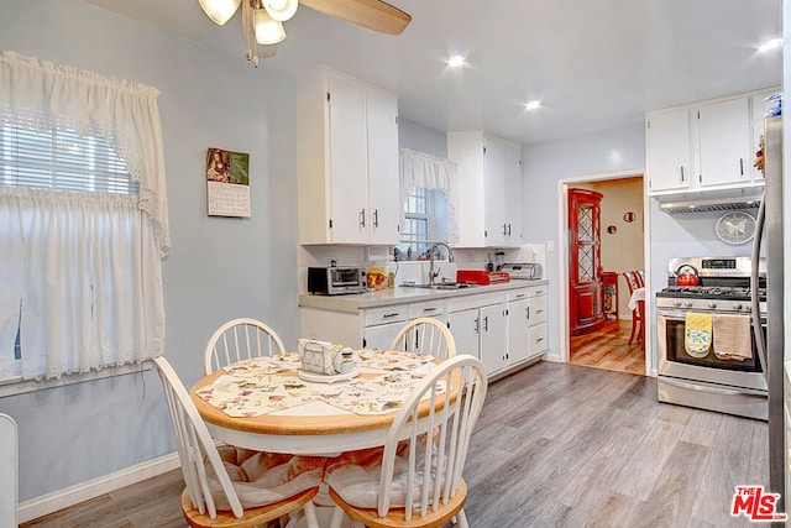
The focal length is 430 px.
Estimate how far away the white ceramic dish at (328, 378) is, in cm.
165.1
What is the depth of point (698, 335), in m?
3.246
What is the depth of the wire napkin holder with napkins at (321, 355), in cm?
169.0
